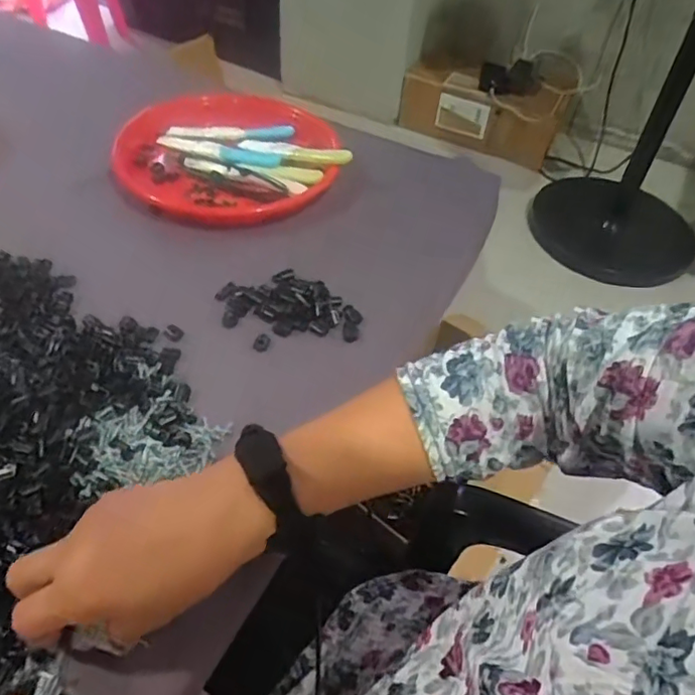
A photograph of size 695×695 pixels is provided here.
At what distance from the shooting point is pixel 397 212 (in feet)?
2.35

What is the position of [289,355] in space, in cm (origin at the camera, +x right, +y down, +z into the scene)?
(-5.1, 0.7, 51.2)

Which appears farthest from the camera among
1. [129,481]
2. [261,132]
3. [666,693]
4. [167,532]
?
[261,132]

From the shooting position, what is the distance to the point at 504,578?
30.9 centimetres

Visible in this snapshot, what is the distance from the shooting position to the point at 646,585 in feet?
0.74

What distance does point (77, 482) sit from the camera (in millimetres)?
391

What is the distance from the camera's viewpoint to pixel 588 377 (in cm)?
30.3

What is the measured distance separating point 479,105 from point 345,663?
1850mm

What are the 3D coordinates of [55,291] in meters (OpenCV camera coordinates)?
(-0.268, -0.051, 0.529)

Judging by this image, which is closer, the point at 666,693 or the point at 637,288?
the point at 666,693

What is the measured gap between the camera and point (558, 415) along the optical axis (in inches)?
12.64

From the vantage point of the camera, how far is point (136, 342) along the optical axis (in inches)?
19.29

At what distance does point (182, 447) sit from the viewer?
42.3 centimetres

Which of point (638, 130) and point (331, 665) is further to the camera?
point (638, 130)

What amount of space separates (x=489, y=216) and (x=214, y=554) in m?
0.60

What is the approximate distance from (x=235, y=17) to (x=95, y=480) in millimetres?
2119

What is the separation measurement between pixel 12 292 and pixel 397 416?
0.39 m

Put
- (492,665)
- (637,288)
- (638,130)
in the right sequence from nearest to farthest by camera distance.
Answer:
(492,665), (637,288), (638,130)

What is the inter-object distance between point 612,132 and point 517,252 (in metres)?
1.15

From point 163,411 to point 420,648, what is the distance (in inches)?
9.74

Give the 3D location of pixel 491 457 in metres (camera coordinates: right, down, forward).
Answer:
(0.085, 0.065, 0.341)

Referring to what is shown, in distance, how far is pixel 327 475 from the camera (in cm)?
31.4

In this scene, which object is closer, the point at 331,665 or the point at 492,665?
the point at 492,665
